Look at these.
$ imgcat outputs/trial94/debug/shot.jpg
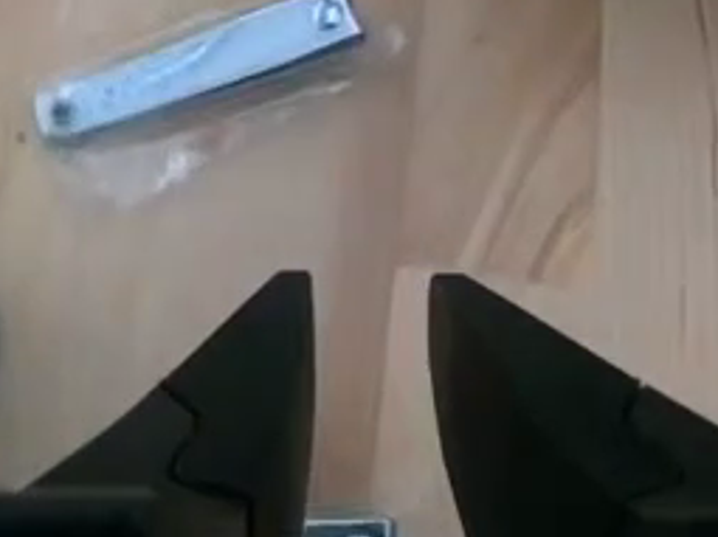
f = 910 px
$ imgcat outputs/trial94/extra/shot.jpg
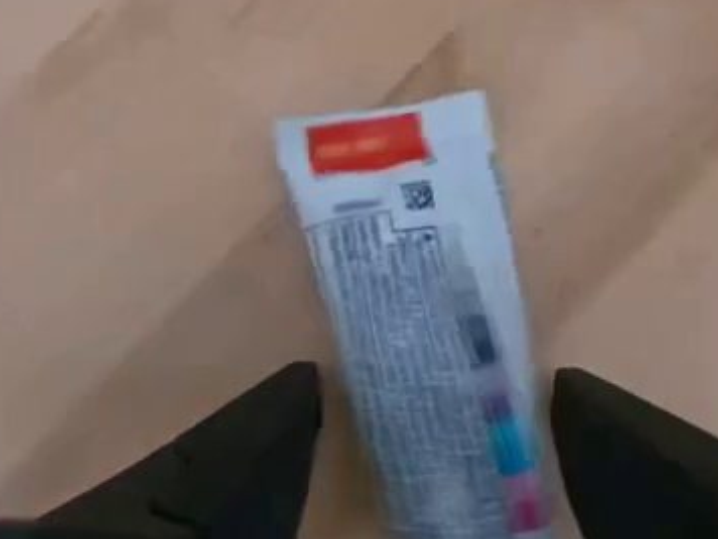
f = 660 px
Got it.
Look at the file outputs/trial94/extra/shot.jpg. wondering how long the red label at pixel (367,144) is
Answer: 1.8 centimeters.
